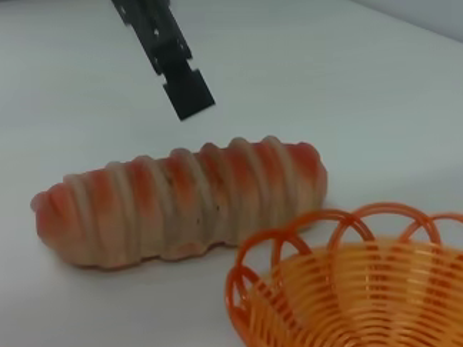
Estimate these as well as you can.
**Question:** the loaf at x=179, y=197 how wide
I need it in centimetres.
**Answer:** 5.3 cm

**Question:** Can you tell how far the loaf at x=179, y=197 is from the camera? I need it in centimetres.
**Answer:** 40.6 cm

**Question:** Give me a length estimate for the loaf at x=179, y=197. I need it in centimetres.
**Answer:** 14.5 cm

